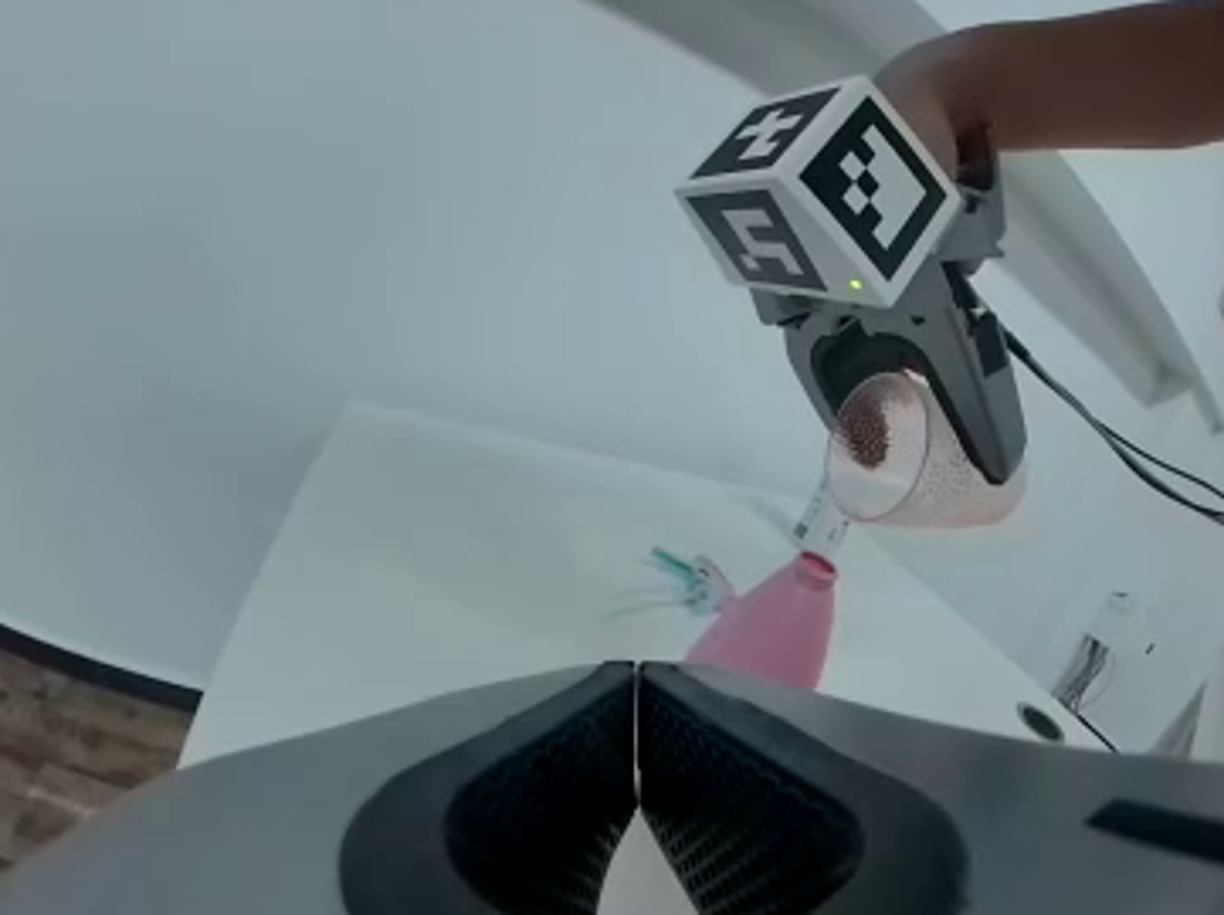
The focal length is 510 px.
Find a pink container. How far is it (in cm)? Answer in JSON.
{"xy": [774, 621], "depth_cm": 26.1}
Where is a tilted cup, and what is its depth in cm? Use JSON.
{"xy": [930, 449], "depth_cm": 23.1}
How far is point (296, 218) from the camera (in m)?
0.525
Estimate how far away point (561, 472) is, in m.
0.609
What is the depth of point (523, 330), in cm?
65.1
